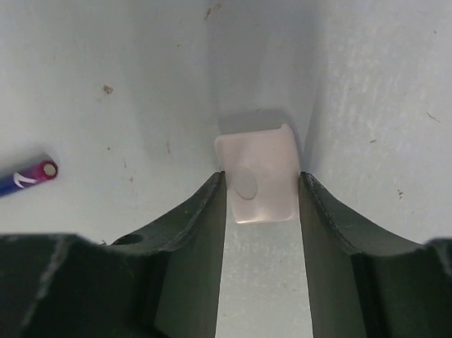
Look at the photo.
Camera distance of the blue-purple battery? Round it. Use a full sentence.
The blue-purple battery sits 16 centimetres from the camera.
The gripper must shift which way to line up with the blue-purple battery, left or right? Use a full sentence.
Horizontally, the blue-purple battery is offset from the gripper to the left.
